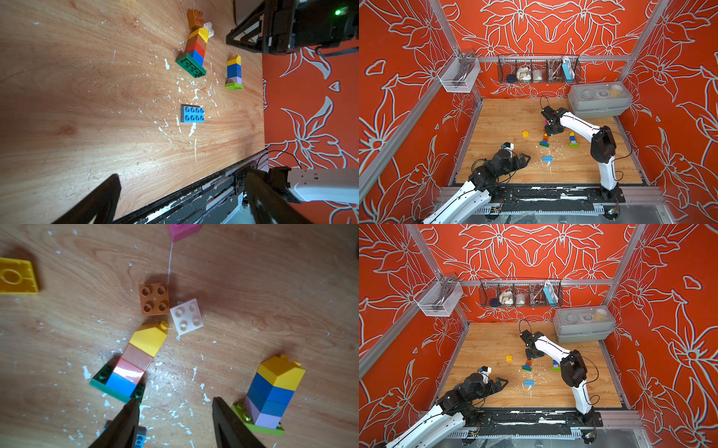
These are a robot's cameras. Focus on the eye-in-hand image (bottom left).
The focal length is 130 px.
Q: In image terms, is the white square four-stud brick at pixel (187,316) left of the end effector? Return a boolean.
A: false
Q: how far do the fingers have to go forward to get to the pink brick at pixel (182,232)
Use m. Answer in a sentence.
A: Looking down the gripper's axis, the fingertips are behind the pink brick at pixel (182,232) by 0.094 metres.
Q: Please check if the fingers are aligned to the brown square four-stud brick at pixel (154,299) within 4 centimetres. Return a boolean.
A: false
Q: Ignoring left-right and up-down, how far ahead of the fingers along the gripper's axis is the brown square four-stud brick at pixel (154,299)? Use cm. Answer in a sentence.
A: Projected onto the approach axis, the distance from the fingertips to the brown square four-stud brick at pixel (154,299) comes to 7.7 centimetres.
